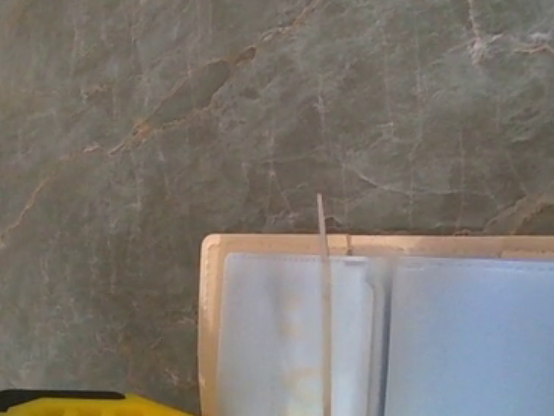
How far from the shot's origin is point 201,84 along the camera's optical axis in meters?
0.224

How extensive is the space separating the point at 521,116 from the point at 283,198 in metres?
0.077

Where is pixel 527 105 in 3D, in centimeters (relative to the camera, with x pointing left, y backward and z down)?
(-5.5, -12.9, -2.3)

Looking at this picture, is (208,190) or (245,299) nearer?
(245,299)

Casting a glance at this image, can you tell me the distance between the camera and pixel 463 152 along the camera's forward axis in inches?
5.48

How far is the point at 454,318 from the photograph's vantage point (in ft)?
0.405

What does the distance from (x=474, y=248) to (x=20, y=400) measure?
0.483 ft

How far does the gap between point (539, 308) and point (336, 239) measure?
62 millimetres

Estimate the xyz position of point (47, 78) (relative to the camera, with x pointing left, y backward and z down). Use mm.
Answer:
(118, -327, -66)

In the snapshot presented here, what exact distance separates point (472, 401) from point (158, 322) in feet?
0.448

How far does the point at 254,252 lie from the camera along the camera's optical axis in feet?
0.573

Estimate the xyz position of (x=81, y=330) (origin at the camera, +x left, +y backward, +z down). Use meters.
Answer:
(0.087, -0.268, 0.055)

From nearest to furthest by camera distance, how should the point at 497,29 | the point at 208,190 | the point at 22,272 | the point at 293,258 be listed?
1. the point at 497,29
2. the point at 293,258
3. the point at 208,190
4. the point at 22,272

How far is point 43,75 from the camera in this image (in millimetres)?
333

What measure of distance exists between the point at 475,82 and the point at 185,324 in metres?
0.128

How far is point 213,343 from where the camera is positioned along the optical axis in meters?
0.185

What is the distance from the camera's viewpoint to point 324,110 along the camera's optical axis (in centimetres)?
17.5

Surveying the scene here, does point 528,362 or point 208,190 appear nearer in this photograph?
point 528,362

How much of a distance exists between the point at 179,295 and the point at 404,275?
0.105 m

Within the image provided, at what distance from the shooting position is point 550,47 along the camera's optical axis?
12.7 cm

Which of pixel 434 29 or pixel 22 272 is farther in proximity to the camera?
pixel 22 272

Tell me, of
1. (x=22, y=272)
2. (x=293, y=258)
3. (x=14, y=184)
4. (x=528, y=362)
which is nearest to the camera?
(x=528, y=362)

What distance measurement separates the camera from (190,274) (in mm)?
213
